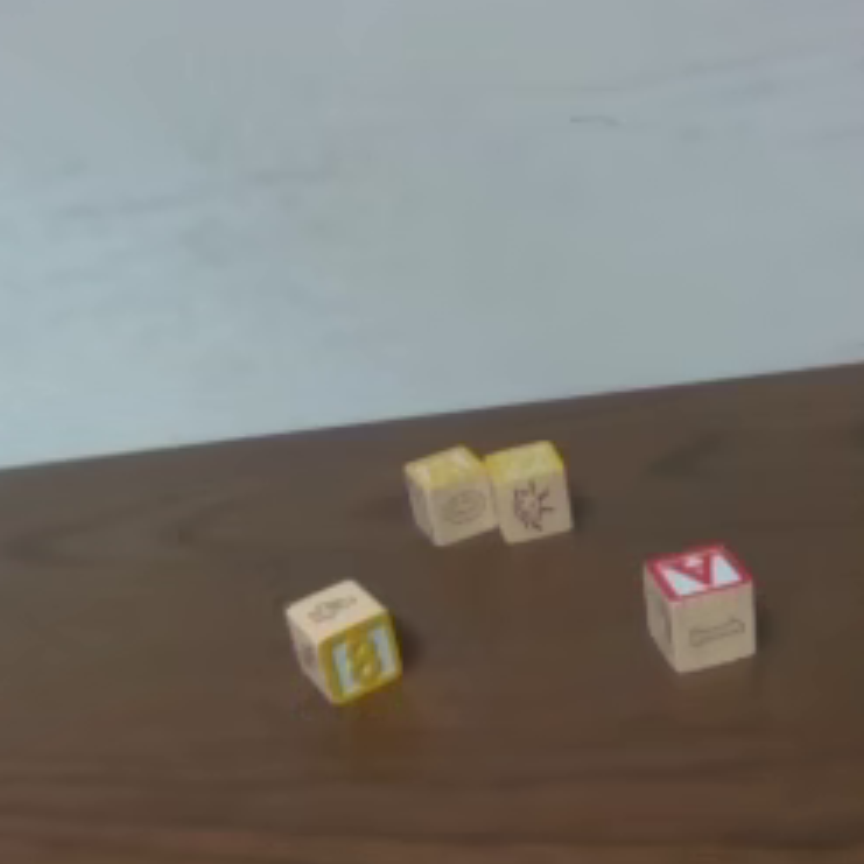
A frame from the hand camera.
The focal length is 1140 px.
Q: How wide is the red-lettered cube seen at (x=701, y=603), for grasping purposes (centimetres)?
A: 3.4 centimetres.
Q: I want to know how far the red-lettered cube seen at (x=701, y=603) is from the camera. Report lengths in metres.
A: 0.374 metres.
